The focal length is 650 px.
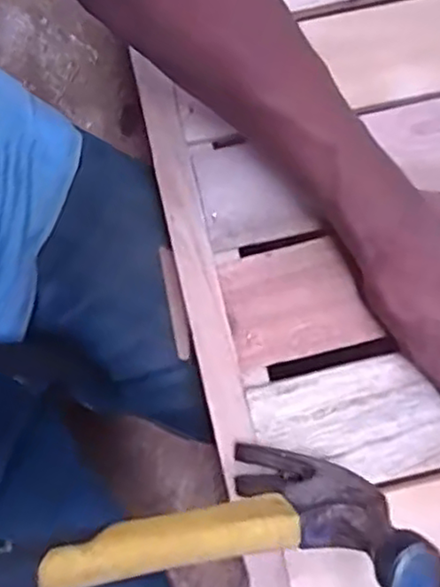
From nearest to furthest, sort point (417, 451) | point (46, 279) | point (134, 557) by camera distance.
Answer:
1. point (134, 557)
2. point (417, 451)
3. point (46, 279)

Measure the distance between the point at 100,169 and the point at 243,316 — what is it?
199 mm

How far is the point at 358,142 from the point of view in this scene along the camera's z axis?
36.7 centimetres

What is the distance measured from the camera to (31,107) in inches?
19.85

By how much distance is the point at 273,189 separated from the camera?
1.417 ft

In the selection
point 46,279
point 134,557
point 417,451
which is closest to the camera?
point 134,557

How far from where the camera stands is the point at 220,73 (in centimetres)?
32.7

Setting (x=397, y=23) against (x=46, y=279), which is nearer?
(x=397, y=23)

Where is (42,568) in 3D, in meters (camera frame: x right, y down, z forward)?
(-0.079, 0.119, 0.310)

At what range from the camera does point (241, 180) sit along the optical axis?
435 millimetres

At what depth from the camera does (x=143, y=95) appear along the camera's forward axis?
441 millimetres

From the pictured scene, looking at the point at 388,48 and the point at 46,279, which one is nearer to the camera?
the point at 388,48

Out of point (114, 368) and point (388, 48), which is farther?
point (114, 368)

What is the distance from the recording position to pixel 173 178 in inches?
17.04

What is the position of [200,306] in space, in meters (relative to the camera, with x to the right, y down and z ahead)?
(-0.013, 0.006, 0.427)

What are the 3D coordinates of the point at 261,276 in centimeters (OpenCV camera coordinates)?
(2.7, -1.4, 43.0)

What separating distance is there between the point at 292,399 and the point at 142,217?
0.654 feet

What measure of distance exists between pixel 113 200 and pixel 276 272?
0.567 ft

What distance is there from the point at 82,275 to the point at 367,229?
25.3cm

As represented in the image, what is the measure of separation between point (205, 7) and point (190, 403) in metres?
0.336

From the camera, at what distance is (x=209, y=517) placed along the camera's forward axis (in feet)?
1.125

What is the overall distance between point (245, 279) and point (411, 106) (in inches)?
6.52

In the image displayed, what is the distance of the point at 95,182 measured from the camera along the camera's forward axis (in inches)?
20.99
